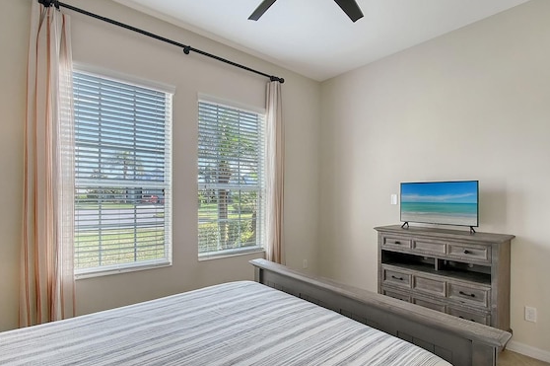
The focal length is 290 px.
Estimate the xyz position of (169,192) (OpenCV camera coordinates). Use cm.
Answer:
(-100, 10, 273)

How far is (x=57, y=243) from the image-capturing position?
6.77 ft

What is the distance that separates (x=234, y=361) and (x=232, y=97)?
106 inches

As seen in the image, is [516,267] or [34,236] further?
[516,267]

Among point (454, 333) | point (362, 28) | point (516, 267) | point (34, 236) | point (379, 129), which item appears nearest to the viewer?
point (454, 333)

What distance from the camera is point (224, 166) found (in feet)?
10.3

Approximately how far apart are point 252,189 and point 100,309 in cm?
184

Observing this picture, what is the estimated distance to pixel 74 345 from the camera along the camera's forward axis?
1.15 meters

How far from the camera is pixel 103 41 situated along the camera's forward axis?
2403 mm

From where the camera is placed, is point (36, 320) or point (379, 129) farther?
point (379, 129)

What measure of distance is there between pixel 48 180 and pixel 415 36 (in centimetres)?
346

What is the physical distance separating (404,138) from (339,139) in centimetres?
89

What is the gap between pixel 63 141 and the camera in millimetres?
2145

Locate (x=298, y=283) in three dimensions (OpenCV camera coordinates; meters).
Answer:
(0.15, 0.67, 1.88)

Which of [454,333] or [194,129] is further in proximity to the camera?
[194,129]

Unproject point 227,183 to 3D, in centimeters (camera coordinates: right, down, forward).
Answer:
(-52, 0, 315)

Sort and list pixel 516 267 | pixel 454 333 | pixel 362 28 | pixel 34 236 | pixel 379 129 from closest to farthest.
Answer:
pixel 454 333 < pixel 34 236 < pixel 516 267 < pixel 362 28 < pixel 379 129

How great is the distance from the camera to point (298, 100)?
3876 mm

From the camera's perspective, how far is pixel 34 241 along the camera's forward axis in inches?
78.9

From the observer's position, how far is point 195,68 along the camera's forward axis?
2.92 metres

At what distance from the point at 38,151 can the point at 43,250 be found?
2.27 feet

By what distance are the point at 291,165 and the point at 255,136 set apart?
0.65 metres

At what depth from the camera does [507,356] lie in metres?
2.28
